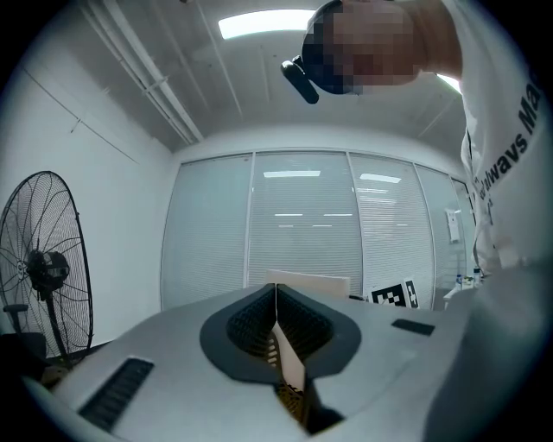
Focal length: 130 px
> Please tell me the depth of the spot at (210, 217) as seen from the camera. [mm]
1331 mm
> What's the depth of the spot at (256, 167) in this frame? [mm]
1433 mm
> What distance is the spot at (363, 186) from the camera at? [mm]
1281 mm
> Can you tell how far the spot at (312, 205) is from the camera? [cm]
126.8 cm
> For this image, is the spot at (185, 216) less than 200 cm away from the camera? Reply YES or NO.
YES
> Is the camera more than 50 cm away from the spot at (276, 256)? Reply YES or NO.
YES
